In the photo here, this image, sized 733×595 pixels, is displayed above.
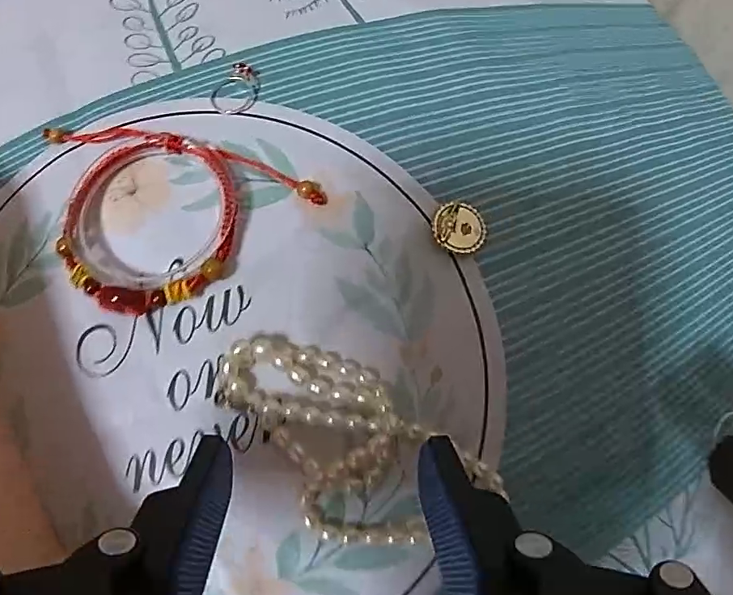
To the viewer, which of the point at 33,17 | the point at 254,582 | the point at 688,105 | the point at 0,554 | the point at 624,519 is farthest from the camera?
the point at 688,105

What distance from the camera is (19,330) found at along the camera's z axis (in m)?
0.14

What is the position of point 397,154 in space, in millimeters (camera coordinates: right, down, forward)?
(12, -52, 177)

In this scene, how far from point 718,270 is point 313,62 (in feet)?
0.66

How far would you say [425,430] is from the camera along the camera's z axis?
15.0cm

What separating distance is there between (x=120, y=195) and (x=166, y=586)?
13.3 cm

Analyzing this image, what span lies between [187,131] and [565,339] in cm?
15.5

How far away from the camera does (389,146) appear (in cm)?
17.7

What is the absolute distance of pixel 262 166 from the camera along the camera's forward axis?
0.17 m

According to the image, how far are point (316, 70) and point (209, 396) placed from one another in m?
0.13

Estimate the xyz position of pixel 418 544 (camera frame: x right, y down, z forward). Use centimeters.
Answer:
(1.7, 7.5, 13.9)

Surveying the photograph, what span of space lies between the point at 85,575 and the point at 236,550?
75 millimetres

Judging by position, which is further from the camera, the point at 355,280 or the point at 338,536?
the point at 355,280

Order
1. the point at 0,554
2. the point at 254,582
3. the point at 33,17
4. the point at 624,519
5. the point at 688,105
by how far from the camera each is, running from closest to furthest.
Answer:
the point at 0,554
the point at 254,582
the point at 624,519
the point at 33,17
the point at 688,105

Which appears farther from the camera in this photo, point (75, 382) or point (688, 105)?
point (688, 105)

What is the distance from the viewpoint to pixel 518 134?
0.623 ft

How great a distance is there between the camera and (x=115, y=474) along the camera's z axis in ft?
0.43

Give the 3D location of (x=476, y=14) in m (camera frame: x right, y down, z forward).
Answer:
(0.056, -0.137, 0.209)

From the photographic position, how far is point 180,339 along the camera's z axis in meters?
0.14

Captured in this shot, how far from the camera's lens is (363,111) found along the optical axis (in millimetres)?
180

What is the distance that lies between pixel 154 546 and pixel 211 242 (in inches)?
4.03

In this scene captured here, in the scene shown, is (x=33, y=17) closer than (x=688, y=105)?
Yes

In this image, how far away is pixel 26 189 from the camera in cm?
15.0
